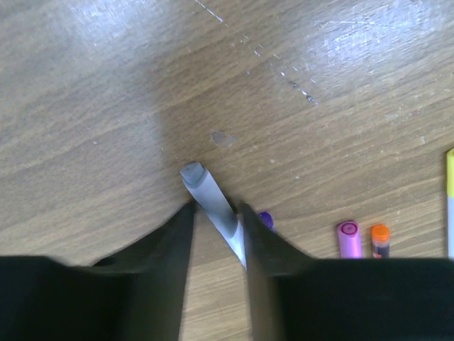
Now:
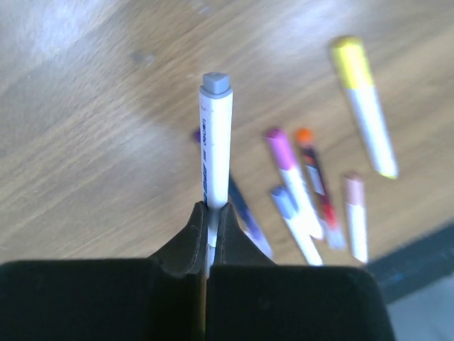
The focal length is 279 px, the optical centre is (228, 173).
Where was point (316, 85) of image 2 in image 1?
[412, 186]
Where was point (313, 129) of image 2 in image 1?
[392, 226]
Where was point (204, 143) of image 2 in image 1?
hidden
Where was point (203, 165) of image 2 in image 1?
hidden
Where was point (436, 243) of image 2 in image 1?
out of view
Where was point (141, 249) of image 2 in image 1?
hidden
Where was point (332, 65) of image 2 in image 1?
[437, 168]
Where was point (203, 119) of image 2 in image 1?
hidden
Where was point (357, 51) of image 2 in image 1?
out of view
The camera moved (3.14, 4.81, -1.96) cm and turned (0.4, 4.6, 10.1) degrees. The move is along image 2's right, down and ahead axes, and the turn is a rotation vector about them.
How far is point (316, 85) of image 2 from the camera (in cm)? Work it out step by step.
Same point in image 1: (412, 186)
Lens distortion: small
Corrected for the turn = (412, 186) rotated by (-0.4, -4.6, -10.1) degrees = (381, 158)
Disparity in y = 158 - 85 = 73 px
Pixels from centre = 158 - 173 = -15 px
Depth = (focal length · move down - pixels from centre · move ahead) / disparity = (279 · 4.81 - (-15) · (-1.96)) / 73 = (1341.99 - 29.4) / 73 = 1312.59 / 73 = 18.0 cm
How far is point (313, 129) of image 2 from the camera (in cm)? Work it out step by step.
Same point in image 1: (392, 226)
Lens distortion: small
Corrected for the turn = (392, 226) rotated by (-0.4, -4.6, -10.1) degrees = (370, 199)
Disparity in y = 199 - 129 = 70 px
Pixels from centre = 199 - 173 = 26 px
Depth = (focal length · move down - pixels from centre · move ahead) / disparity = (279 · 4.81 - 26 · (-1.96)) / 70 = (1341.99 - (-50.96)) / 70 = 1392.95 / 70 = 19.9 cm
